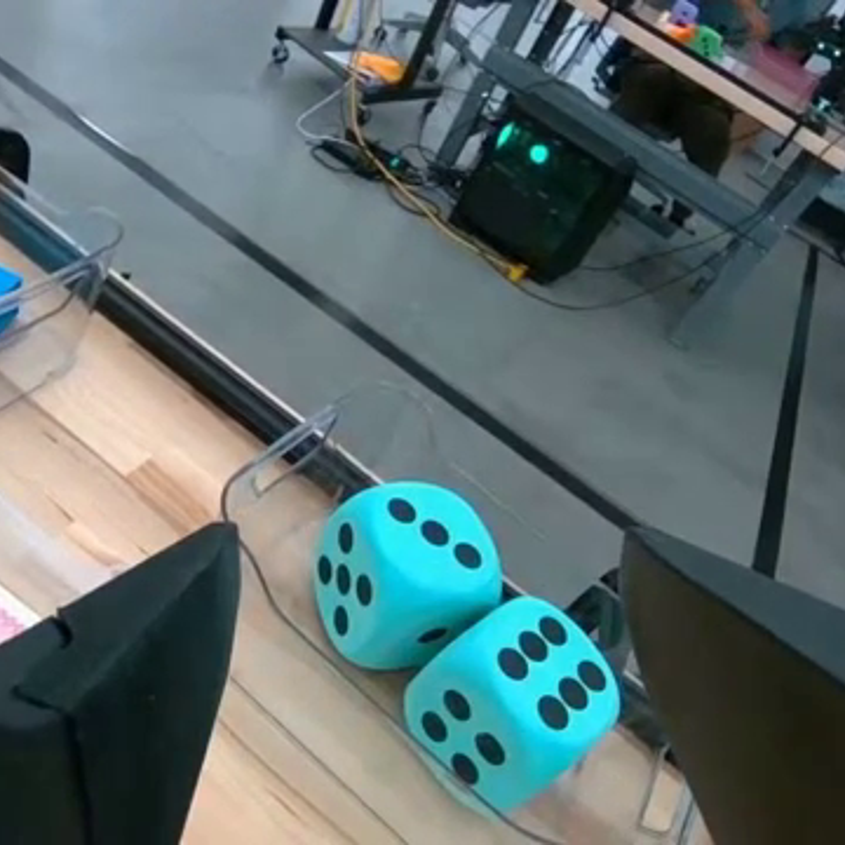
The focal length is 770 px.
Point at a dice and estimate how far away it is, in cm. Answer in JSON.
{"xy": [404, 559], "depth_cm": 39.8}
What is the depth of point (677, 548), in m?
0.10
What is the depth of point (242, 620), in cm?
43.2
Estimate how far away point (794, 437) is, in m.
2.85
